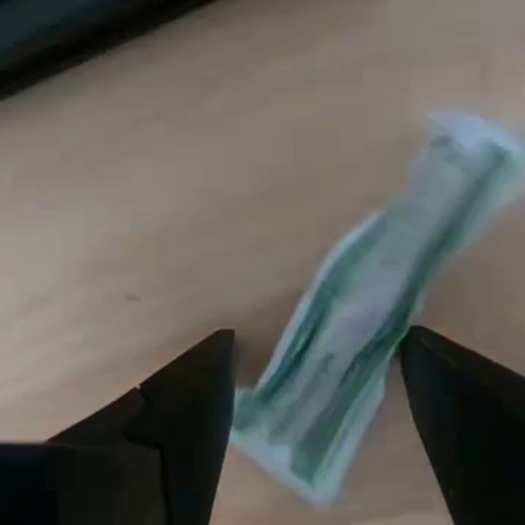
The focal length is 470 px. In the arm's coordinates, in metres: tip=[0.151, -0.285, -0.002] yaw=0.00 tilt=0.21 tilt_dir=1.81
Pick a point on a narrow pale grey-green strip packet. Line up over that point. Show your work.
Narrow pale grey-green strip packet: pixel (388, 315)
Where the gripper would land: (316, 340)
Offset right in the picture ~ 0.017 m
Offset up in the picture ~ 0.006 m
Picture right, in the arm's axes = (cos(yaw), sin(yaw)) = (cos(0.00), sin(0.00)) = (1.000, 0.000)
Picture up, in the arm's axes = (-sin(yaw), cos(yaw)) = (0.000, 1.000)
Move = offset right * picture right + offset up * picture up = 0.017 * (1.000, 0.000) + 0.006 * (0.000, 1.000) = (0.017, 0.006) m
Target = tip + move = (0.151, -0.285) + (0.017, 0.006) = (0.168, -0.279) m
Distance to move = sqrt(0.017**2 + 0.006**2) = 0.018 m
Lined up before the move (within 0.02 m)? 0.018 < 0.02, so yes
